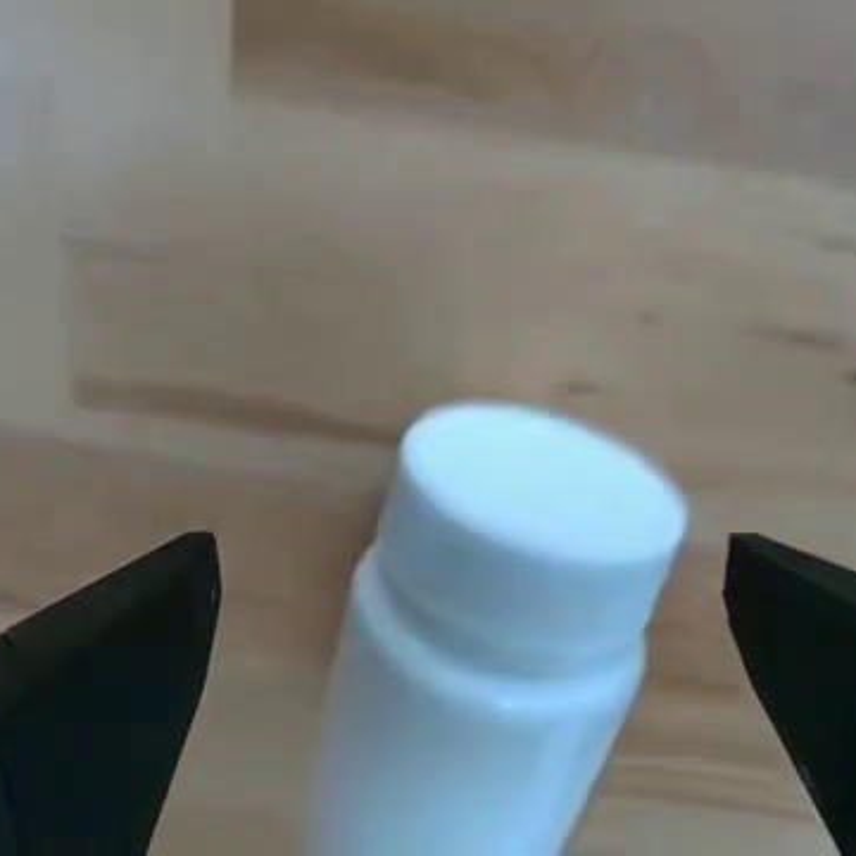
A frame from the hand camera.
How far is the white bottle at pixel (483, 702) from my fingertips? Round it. 0.02 meters
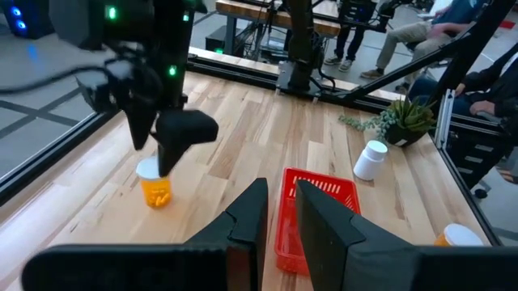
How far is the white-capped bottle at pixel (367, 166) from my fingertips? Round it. 0.42 meters
